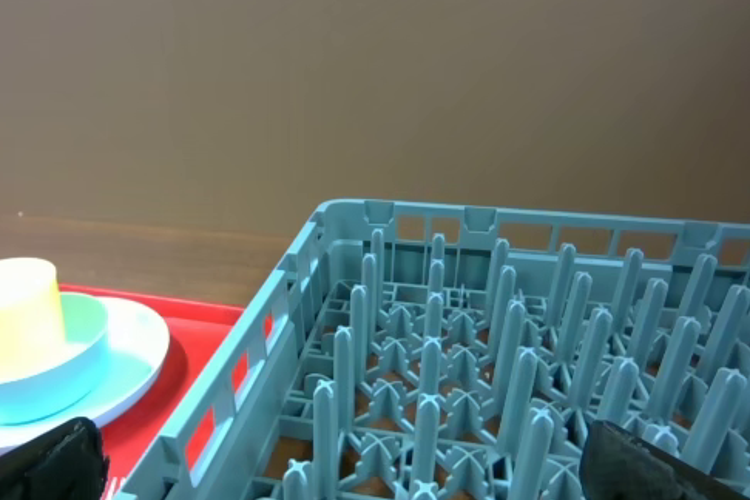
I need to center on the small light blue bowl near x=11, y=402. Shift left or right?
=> left
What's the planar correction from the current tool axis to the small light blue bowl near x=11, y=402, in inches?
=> left: 8.4 inches, down: 5.7 inches
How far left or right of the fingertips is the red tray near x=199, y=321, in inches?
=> left: 5.3 inches
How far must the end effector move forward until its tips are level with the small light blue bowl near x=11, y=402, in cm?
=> 17.8 centimetres
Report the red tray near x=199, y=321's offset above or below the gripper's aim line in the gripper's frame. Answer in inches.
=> down: 7.0 inches
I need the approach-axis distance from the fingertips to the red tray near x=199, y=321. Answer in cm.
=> 32.9 centimetres
